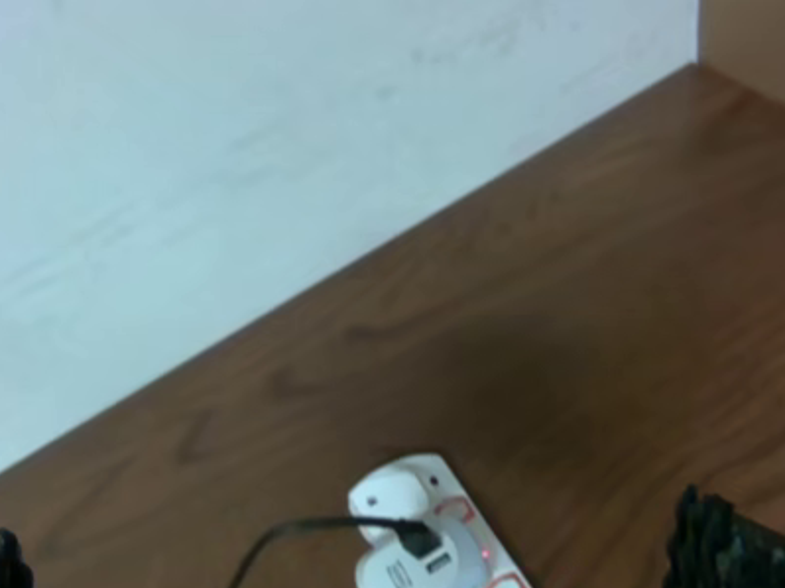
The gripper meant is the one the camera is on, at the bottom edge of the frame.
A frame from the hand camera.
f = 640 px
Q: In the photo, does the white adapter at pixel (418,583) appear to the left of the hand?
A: no
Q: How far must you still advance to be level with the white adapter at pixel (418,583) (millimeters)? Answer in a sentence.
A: The white adapter at pixel (418,583) is 181 mm ahead.
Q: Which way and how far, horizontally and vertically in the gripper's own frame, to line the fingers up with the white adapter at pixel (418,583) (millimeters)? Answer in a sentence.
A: The sideways and vertical offset from the gripper's axis to the white adapter at pixel (418,583) is 44 mm right and 177 mm down.
